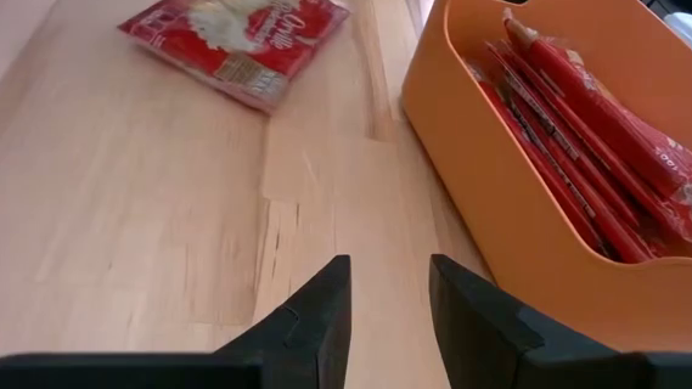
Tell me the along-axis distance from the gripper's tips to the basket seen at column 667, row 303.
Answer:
37 mm or so.
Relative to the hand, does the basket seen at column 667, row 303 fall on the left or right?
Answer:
Right!
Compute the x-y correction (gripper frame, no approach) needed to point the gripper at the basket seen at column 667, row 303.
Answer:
Shift 113 mm to the right and 38 mm down.
